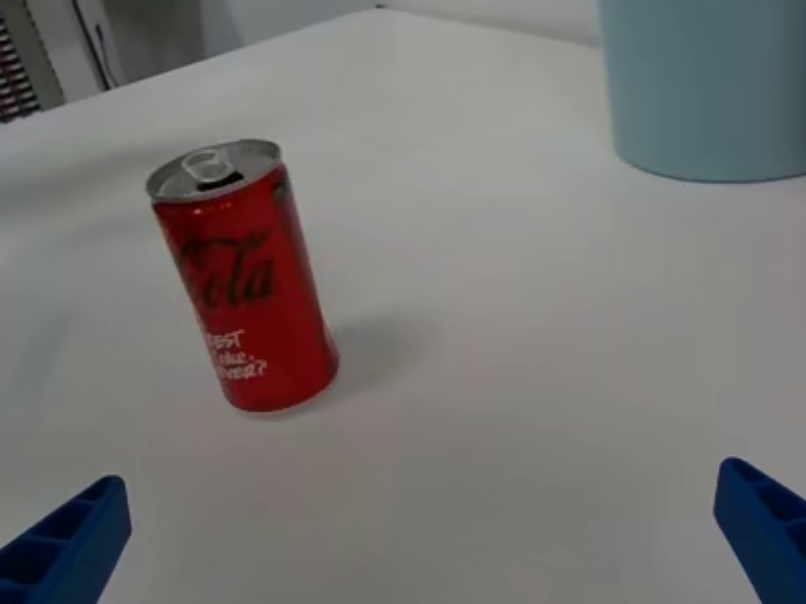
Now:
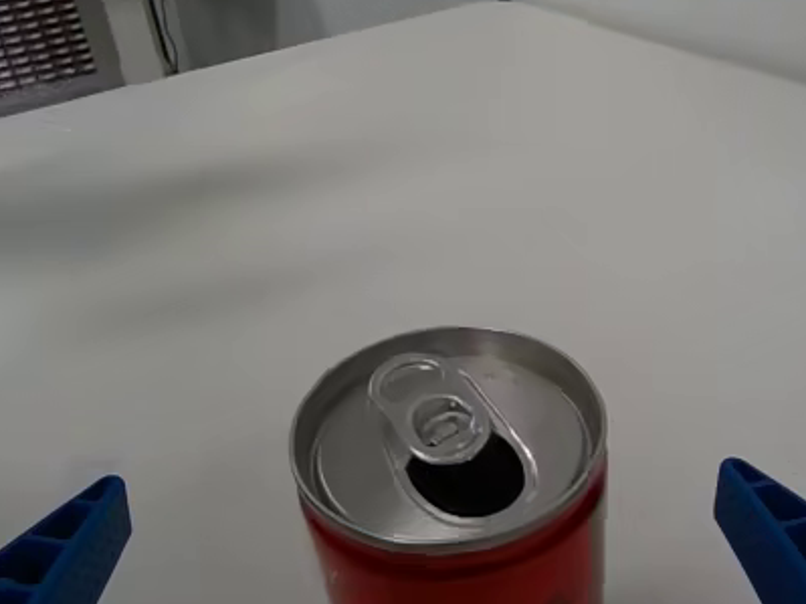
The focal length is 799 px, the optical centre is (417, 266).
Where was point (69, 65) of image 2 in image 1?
[16, 113]
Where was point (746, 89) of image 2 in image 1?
[539, 52]
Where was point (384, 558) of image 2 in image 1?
[180, 208]
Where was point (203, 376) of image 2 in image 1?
[134, 261]
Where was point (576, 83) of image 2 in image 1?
[418, 62]
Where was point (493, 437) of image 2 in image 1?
[234, 170]
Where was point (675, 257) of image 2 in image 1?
[453, 159]
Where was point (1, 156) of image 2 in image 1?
out of view
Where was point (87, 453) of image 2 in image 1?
[60, 306]
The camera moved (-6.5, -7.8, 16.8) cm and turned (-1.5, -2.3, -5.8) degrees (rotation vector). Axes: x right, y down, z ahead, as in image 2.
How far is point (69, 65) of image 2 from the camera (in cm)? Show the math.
In image 1: (16, 113)
Lens distortion: small
With the camera's turn undone = (16, 113) rotated by (1.5, 2.3, 5.8) degrees = (71, 57)
Shift in y = 57 - 65 = -8 px, too small to triangulate
Depth by eye ≈ 319.9 cm
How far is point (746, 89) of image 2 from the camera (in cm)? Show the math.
In image 1: (539, 52)
Lens distortion: small
With the camera's turn undone = (539, 52) rotated by (1.5, 2.3, 5.8) degrees = (595, 43)
Shift in x = 595 - 746 = -151 px
Pixels from centre = 595 - 417 = 178 px
Depth = (focal length · move right - pixels from centre · move ahead) / shift = (799 · (-6.5) - 178 · 16.8) / (-151) = (-5193.5 - 2990.4) / (-151) = -8183.9 / (-151) = 54.2 cm
